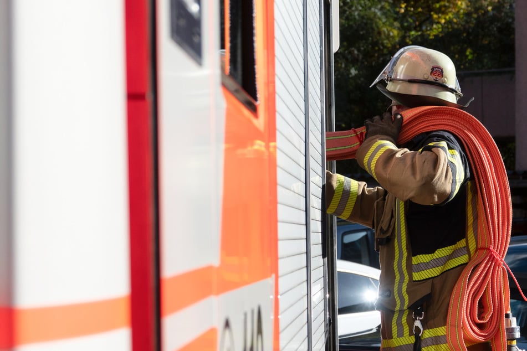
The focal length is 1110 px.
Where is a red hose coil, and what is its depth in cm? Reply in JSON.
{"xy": [492, 222], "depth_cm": 357.1}
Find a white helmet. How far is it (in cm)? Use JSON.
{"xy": [420, 78], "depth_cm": 385.5}
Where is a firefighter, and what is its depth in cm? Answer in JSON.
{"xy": [414, 202], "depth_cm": 368.2}
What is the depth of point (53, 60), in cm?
193.8
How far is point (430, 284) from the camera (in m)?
3.635
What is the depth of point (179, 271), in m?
2.050
